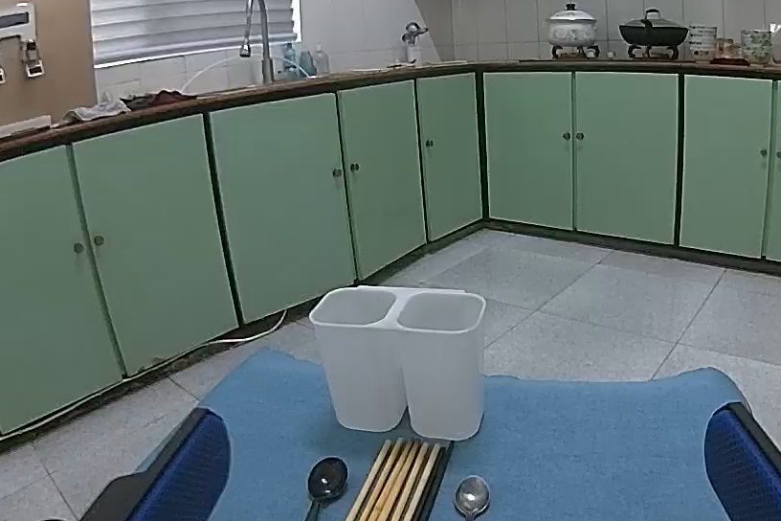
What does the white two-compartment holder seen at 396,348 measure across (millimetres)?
Approximately 145 millimetres
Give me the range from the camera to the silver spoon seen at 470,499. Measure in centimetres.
Approximately 43.7 centimetres
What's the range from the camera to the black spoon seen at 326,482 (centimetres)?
Approximately 45.3 centimetres
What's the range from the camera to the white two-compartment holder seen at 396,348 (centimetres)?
Approximately 49.7 centimetres
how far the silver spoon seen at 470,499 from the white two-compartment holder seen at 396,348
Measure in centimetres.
Approximately 14.3 centimetres
